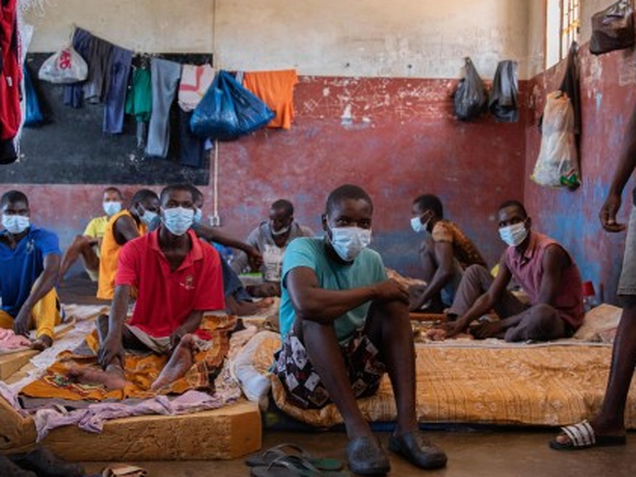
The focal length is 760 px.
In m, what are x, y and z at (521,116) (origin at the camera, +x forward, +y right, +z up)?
(8.59, 2.30, 1.38)

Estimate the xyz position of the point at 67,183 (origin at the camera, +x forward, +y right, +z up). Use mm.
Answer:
(8732, -2891, 638)

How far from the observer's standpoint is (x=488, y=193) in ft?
28.3

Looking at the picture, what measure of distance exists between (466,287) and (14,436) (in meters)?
3.37

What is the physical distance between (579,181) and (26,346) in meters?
4.66

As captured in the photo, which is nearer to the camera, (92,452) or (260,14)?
(92,452)

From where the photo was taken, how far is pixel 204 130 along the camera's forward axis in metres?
8.38

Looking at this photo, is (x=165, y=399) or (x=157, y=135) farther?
(x=157, y=135)

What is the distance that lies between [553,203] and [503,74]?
67.5 inches

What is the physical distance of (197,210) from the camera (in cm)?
415

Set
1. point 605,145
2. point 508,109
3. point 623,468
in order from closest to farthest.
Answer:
point 623,468
point 605,145
point 508,109

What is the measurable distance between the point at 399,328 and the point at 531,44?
630cm

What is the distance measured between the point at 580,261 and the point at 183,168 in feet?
14.6

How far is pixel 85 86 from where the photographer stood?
27.9ft

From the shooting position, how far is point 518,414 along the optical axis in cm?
340

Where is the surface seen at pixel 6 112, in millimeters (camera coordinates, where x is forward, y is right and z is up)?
(3176, -1311, 532)

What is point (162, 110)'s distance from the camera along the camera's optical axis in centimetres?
846

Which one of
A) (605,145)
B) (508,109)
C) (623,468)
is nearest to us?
(623,468)

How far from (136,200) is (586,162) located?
3.76 m

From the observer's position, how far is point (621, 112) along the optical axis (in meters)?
5.70

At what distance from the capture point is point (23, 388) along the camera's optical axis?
333 centimetres

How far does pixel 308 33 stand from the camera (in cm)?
859

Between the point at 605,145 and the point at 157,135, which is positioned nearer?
the point at 605,145
